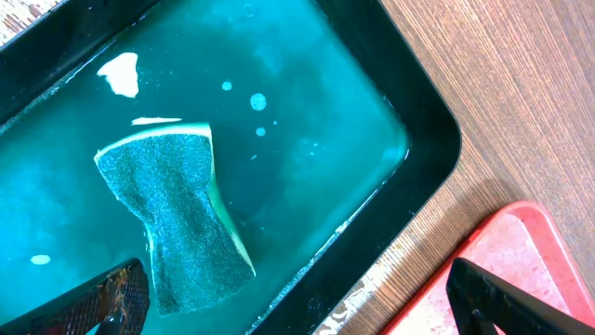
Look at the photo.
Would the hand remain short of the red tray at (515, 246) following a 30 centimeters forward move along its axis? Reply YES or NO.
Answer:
NO
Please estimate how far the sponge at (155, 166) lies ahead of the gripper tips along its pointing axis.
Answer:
5.7 centimeters
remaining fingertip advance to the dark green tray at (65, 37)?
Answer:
7.1 centimeters
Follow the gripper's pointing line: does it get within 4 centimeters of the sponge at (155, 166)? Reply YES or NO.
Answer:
NO
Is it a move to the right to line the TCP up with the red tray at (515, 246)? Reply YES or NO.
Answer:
YES
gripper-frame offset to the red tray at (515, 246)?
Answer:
19.5 centimeters to the right, 10.8 centimeters down and 13.9 centimeters forward
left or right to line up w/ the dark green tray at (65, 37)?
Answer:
left
